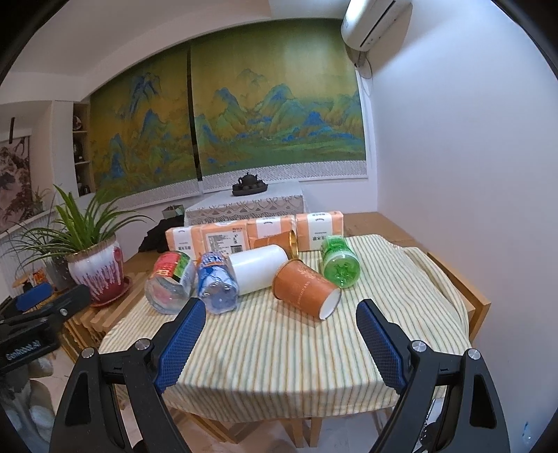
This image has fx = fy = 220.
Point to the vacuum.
No vacuum in view, so I can't say.
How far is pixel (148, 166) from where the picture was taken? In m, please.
1.74 m.
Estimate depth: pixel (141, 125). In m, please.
1.58 m.
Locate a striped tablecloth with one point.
(279, 348)
